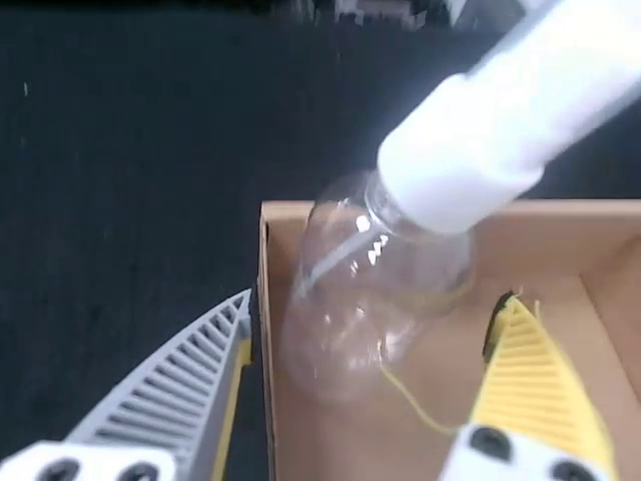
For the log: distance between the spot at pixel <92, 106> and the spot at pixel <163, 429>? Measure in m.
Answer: 0.196
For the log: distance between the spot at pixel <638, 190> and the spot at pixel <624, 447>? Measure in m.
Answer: 0.151
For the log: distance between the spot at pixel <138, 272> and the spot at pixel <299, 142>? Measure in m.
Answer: 0.102
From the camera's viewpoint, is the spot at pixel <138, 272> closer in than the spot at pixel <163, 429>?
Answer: nope
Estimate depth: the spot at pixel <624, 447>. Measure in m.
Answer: 0.175
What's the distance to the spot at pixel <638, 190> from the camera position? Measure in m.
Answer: 0.259
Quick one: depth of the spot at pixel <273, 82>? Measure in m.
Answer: 0.256
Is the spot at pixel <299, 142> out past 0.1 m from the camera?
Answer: yep
